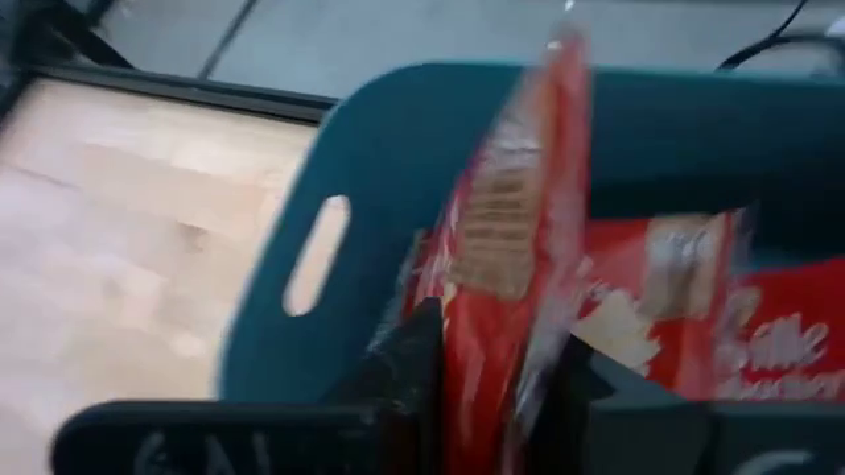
To center the red popcorn bag at (508, 251) on the gripper's axis, what sideways and vertical motion is required?
Answer: Roughly 0.4cm to the right and 2.8cm up.
the depth at the red popcorn bag at (508, 251)?
Answer: Roughly 7.4cm from the viewpoint.
